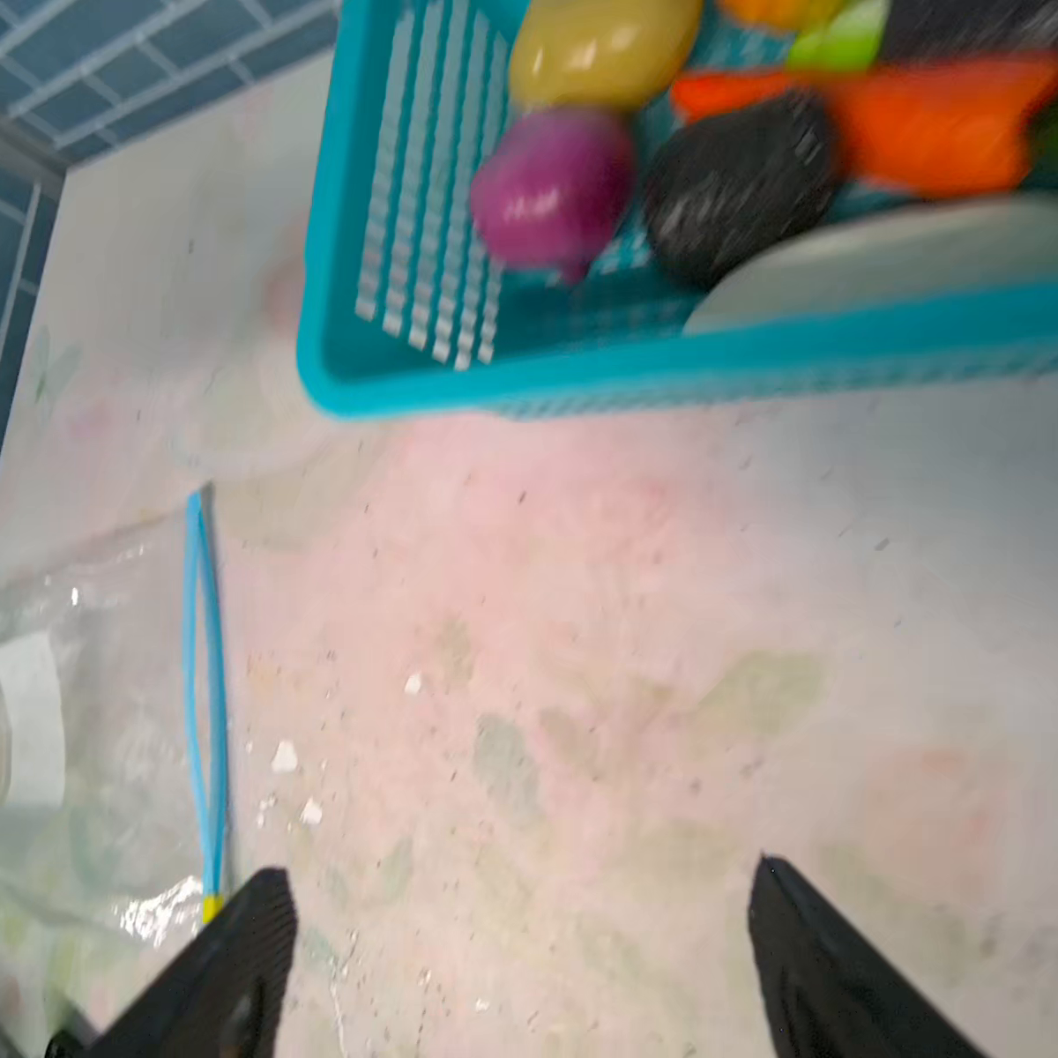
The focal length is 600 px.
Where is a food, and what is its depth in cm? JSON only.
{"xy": [742, 178], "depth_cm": 21.5}
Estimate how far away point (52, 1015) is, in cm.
41.7
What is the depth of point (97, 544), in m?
0.49
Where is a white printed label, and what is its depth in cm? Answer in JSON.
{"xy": [26, 663], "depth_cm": 51.2}
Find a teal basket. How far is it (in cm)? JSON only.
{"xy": [425, 328], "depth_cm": 27.0}
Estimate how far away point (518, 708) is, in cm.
27.9
